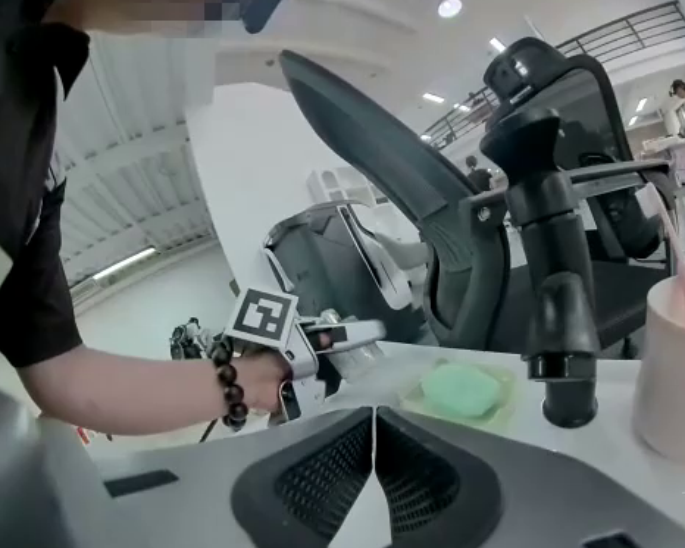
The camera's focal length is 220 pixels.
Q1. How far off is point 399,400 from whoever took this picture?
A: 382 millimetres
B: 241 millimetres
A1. B

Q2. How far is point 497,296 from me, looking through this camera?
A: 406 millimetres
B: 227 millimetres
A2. B

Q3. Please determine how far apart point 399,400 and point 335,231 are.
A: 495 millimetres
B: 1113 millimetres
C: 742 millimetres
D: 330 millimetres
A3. B

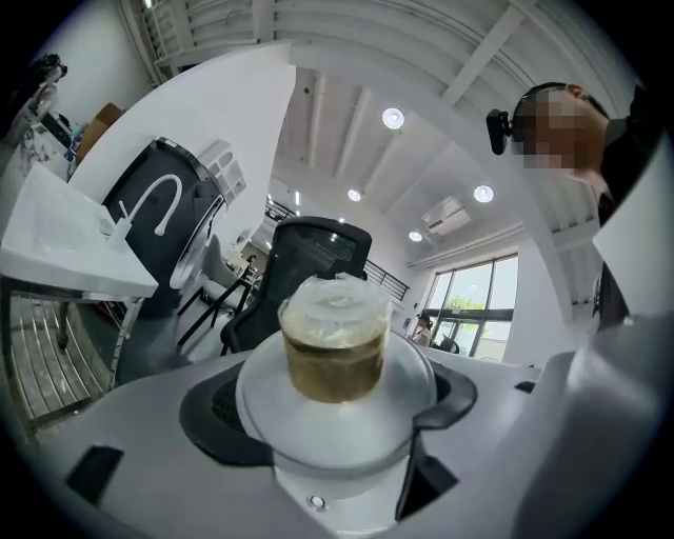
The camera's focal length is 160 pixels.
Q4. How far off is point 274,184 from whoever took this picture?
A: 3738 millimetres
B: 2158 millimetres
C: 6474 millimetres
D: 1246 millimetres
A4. C

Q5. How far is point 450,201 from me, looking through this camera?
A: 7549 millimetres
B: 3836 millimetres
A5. B

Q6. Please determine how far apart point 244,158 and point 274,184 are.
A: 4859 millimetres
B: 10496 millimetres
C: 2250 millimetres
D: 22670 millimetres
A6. A

